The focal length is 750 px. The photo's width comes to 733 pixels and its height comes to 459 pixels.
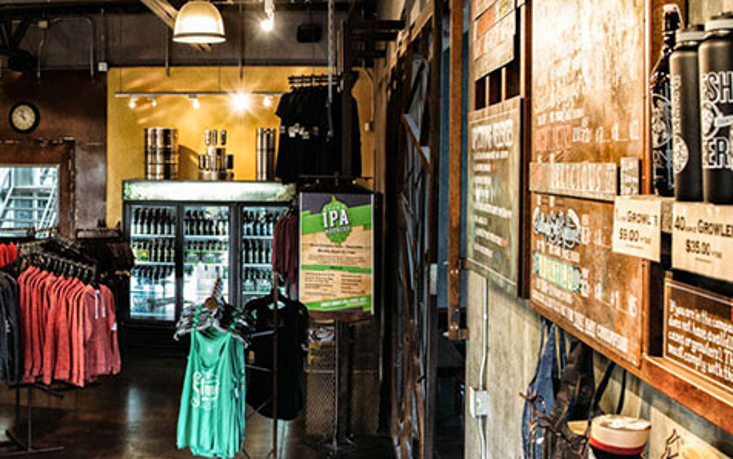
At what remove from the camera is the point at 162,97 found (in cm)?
911

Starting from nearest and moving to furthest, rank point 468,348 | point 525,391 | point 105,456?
point 525,391
point 468,348
point 105,456

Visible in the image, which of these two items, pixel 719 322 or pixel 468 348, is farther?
pixel 468 348

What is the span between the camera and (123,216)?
28.3ft

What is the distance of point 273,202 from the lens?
332 inches

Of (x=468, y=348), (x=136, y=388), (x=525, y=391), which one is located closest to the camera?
(x=525, y=391)

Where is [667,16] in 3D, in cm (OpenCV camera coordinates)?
(51, -37, 129)

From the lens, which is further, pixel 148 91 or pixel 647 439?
pixel 148 91

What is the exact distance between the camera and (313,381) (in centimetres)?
618

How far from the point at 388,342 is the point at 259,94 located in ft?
13.0

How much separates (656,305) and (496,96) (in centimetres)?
129

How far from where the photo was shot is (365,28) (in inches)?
197

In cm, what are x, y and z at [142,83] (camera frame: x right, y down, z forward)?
(-280, -182, 909)

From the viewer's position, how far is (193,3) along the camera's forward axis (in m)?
4.94

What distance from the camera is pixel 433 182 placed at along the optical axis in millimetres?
3780

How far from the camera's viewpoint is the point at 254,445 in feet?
19.3

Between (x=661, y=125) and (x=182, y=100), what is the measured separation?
27.9ft

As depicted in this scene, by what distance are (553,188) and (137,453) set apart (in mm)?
4636

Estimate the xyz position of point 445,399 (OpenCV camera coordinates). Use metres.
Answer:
(0.73, 1.58, 7.13)

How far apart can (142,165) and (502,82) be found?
7465 mm

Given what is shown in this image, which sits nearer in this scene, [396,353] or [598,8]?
[598,8]

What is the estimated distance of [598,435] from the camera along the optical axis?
1.41m

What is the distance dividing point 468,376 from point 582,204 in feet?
5.33
